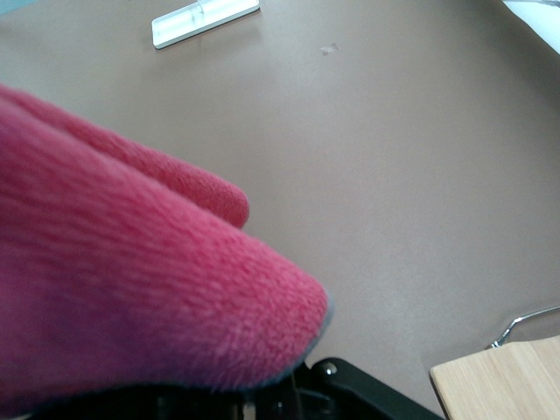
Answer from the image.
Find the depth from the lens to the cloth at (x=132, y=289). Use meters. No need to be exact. 0.07m
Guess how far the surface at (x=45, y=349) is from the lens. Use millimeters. 72mm
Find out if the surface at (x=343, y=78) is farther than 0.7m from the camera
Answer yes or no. no
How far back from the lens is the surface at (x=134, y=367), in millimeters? 81mm
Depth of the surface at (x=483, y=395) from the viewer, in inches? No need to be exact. 12in
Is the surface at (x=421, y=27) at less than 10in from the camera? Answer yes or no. no
